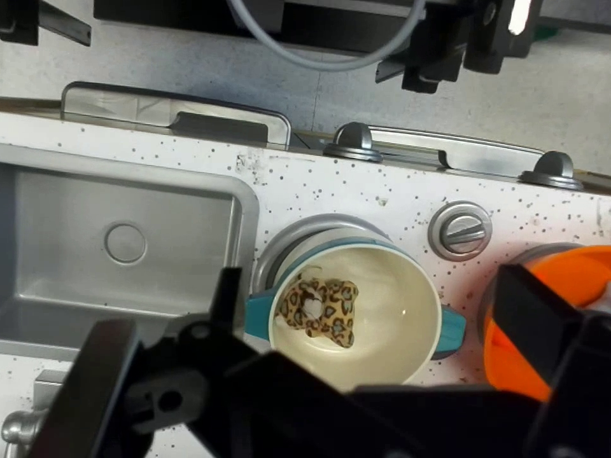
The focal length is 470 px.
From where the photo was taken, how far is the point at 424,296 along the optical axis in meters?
0.360

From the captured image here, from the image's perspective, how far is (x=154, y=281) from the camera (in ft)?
1.582

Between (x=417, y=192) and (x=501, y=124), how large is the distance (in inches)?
26.50

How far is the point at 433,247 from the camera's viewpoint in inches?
16.20

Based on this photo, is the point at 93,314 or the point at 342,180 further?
the point at 93,314

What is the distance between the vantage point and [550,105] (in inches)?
38.25

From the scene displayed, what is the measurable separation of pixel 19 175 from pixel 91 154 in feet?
0.391

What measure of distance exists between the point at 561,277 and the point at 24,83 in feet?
3.162

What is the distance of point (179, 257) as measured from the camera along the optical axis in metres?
0.477

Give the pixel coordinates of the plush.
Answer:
(328, 309)

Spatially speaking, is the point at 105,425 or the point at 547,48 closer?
the point at 105,425

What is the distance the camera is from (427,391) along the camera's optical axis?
0.096 metres

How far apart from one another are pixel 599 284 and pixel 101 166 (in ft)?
1.330

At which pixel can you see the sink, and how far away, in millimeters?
(77, 213), 459 millimeters

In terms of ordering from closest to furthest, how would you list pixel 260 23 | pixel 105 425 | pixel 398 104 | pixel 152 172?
pixel 105 425 < pixel 152 172 < pixel 260 23 < pixel 398 104

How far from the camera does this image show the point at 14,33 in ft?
0.988

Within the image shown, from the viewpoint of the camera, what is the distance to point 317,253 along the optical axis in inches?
13.17

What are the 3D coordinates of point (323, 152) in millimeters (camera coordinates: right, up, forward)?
(16, 70, 427)

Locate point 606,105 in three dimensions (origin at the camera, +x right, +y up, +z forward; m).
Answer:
(0.619, 0.255, 0.981)

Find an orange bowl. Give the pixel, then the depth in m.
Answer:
(606, 270), 0.372 m
